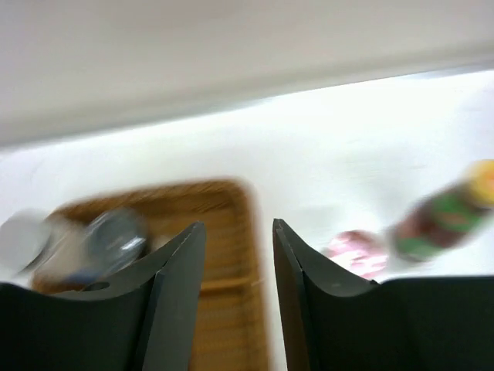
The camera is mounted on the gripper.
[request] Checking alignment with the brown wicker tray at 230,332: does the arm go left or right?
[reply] left
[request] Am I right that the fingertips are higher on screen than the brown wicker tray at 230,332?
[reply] yes
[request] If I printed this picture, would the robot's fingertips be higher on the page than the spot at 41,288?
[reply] yes
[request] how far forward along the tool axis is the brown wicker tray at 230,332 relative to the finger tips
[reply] approx. 2.0cm
